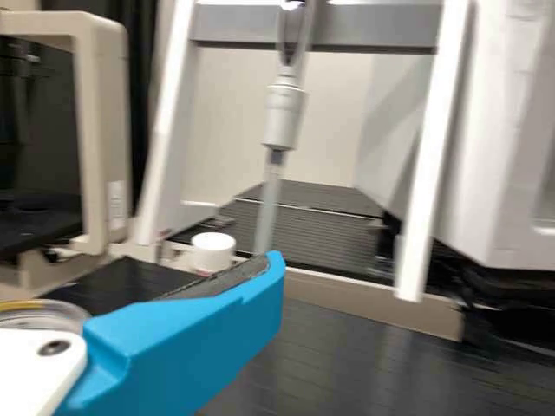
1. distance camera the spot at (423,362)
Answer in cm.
25.3
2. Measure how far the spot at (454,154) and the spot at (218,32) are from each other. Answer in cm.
26.3
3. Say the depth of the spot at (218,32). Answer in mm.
408
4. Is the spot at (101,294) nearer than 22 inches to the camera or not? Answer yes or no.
yes
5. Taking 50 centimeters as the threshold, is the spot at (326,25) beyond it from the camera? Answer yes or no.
no
